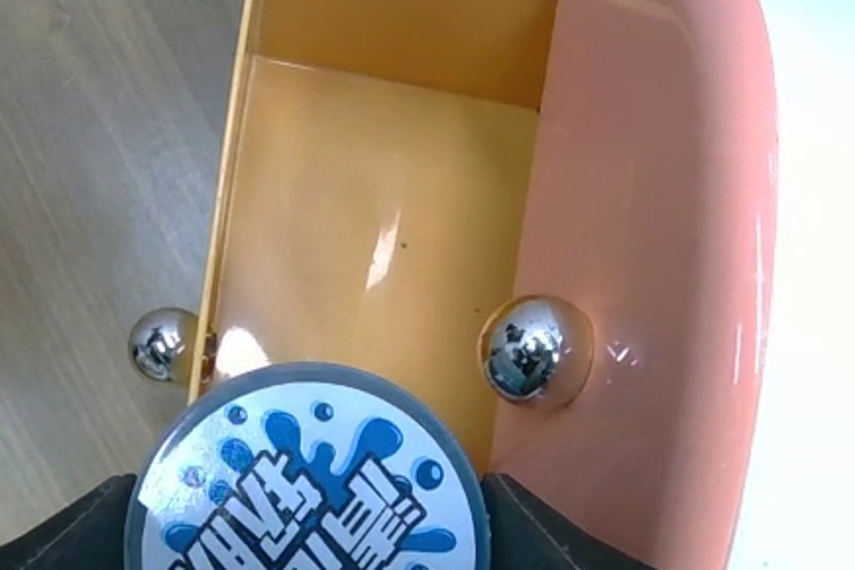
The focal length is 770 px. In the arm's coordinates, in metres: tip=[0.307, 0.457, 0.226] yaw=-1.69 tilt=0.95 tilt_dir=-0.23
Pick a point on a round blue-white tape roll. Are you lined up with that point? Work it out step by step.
Round blue-white tape roll: at (307, 553)
Going straight down, the gripper lands at: (307, 493)
Error right in the image ≈ -0.003 m
Error up in the image ≈ -0.008 m
Image right, in the arm's axes = (cos(yaw), sin(yaw)) = (cos(-1.69), sin(-1.69)) = (-0.119, -0.993)
Image up, in the arm's axes = (-sin(yaw), cos(yaw)) = (0.993, -0.119)
Move = error right × image right + error up × image up = -0.003 × (-0.119, -0.993) + (-0.008) × (0.993, -0.119) = (-0.008, 0.004) m
Goal = tip + move = (0.307, 0.457) + (-0.008, 0.004) = (0.299, 0.461) m
Distance to move = √((-0.008)² + 0.004²) = 0.009 m
Lined up (within 0.02 m)? 0.009 < 0.02, so yes
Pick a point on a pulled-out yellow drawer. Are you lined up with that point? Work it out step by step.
Pulled-out yellow drawer: at (354, 171)
Going straight down, the gripper lands at: (307, 493)
Error right in the image ≈ 0.028 m
Error up in the image ≈ 0.101 m
Image right, in the arm's axes = (cos(yaw), sin(yaw)) = (cos(-1.69), sin(-1.69)) = (-0.119, -0.993)
Image up, in the arm's axes = (-sin(yaw), cos(yaw)) = (0.993, -0.119)
Move = error right × image right + error up × image up = 0.028 × (-0.119, -0.993) + 0.101 × (0.993, -0.119) = (0.097, -0.040) m
Goal = tip + move = (0.307, 0.457) + (0.097, -0.040) = (0.404, 0.417) m
Distance to move = √(0.097² + (-0.040)²) = 0.105 m
Lined up (within 0.02 m)? 0.105 ≥ 0.02, so no
